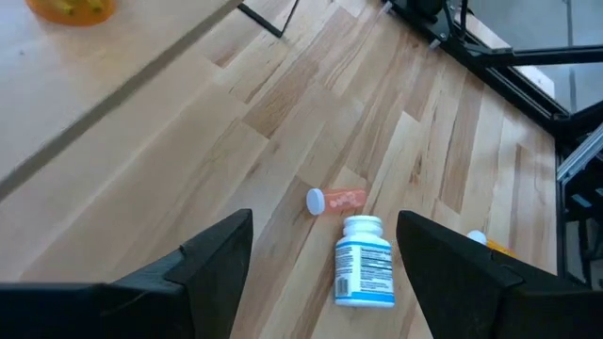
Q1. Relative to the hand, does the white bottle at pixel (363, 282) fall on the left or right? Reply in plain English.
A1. Relative to the end effector, the white bottle at pixel (363, 282) falls on the right.

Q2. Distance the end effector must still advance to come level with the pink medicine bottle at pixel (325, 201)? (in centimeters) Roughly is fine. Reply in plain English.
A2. In the pointing direction, the distance still to close between the jaws and the pink medicine bottle at pixel (325, 201) is 20 cm.

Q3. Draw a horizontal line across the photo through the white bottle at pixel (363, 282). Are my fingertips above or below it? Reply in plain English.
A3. In the photo, the fingertips are above the white bottle at pixel (363, 282).

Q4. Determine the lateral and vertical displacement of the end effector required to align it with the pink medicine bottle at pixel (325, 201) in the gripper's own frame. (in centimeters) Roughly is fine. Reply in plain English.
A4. The alignment correction needed for the pink medicine bottle at pixel (325, 201) in the gripper's frame is 1 cm right and 9 cm down.

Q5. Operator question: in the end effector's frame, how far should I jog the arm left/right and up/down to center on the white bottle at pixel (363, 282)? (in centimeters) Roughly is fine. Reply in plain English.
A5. The in-plane displacement from the gripper axis to the white bottle at pixel (363, 282) amounts to 4 cm right and 13 cm down.

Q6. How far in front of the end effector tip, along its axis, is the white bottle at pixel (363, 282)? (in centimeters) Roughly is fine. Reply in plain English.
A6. Counting only the direction the gripper points, the white bottle at pixel (363, 282) is ahead of the jaw tips by 13 cm.

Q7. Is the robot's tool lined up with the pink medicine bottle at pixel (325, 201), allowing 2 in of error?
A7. no

